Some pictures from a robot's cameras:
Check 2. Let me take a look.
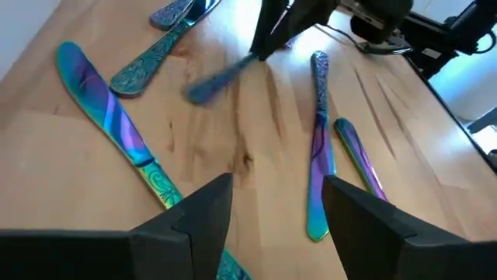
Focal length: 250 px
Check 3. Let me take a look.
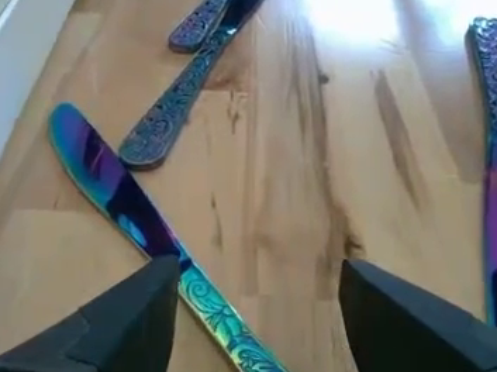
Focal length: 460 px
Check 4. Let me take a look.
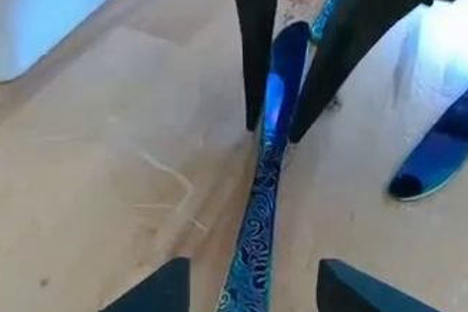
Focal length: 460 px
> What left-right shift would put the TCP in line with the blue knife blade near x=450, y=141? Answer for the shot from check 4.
It's 10.3 centimetres right.
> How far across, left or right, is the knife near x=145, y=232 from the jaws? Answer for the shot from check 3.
About 3.6 centimetres left, I think.
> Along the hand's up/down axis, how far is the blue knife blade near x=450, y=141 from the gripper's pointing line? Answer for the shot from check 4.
Jog 1.0 centimetres up.
